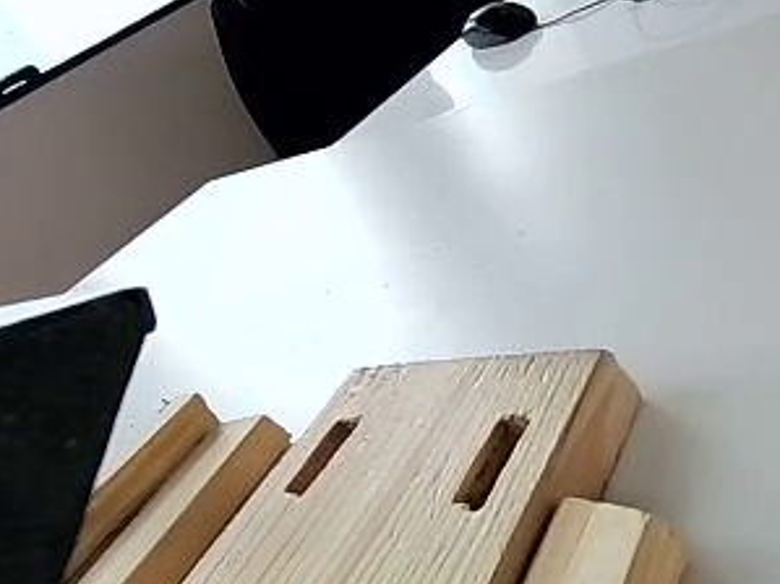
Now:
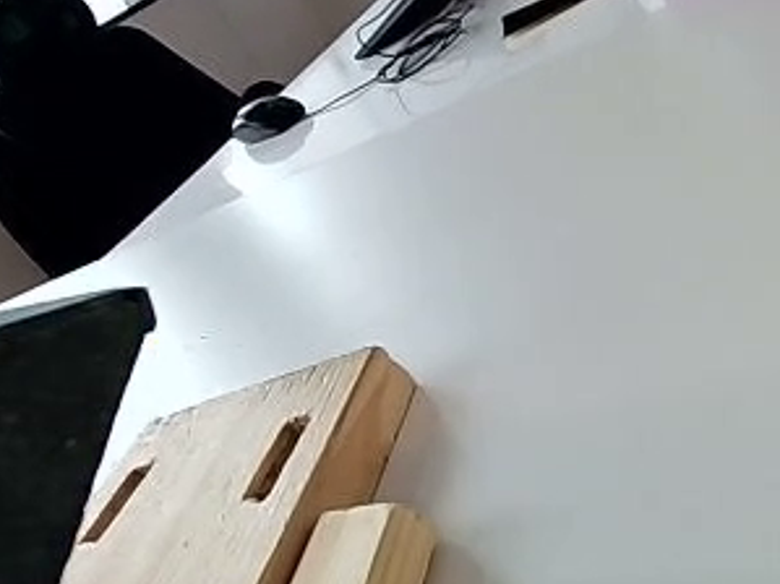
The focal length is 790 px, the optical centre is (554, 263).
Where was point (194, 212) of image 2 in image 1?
[408, 119]
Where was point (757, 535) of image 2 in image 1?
out of view
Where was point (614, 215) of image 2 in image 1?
out of view
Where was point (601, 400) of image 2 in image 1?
out of view
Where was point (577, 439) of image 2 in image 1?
out of view
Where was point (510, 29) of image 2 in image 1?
out of view
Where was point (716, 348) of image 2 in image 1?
out of view
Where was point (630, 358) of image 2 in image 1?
out of view
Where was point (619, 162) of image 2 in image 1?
out of view
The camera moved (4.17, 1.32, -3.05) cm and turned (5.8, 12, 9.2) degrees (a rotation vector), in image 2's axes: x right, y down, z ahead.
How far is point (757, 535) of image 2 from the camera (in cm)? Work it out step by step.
Same point in image 1: out of view, so can't triangulate
Depth by eye ≈ 19.0 cm
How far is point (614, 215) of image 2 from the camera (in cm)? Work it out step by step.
Same point in image 1: out of view, so can't triangulate
Depth by eye ≈ 35.1 cm
